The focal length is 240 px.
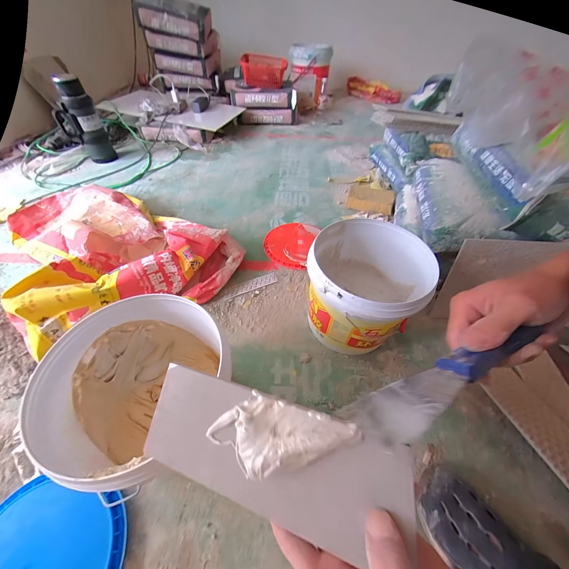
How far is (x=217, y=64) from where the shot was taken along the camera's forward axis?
1883 mm

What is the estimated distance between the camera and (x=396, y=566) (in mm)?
145

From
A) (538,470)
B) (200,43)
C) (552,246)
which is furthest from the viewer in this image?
(200,43)

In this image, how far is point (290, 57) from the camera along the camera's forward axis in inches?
72.88

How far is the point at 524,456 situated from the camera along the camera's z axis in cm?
48.5

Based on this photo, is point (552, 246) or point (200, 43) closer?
point (552, 246)

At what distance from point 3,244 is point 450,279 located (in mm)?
1426

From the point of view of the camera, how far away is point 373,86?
183.5 centimetres

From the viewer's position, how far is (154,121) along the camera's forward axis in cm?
140.2

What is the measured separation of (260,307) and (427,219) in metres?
0.544

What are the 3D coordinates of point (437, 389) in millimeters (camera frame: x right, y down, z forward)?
(128, 87, 202)

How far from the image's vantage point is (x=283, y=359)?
0.597m

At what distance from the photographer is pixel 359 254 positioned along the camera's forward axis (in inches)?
24.69

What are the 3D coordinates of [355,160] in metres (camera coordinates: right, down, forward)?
(0.371, -0.649, 1.268)

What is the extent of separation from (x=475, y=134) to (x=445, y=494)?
32.60 inches

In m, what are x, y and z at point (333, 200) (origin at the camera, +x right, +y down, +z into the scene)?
(0.212, -0.364, 1.050)

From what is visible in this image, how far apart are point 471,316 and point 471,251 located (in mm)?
412

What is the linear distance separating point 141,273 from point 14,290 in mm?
259

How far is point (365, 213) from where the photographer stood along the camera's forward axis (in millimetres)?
953

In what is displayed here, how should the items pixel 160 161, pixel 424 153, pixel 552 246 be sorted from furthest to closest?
1. pixel 160 161
2. pixel 424 153
3. pixel 552 246

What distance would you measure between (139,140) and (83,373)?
59.50 inches

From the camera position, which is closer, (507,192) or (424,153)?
(507,192)
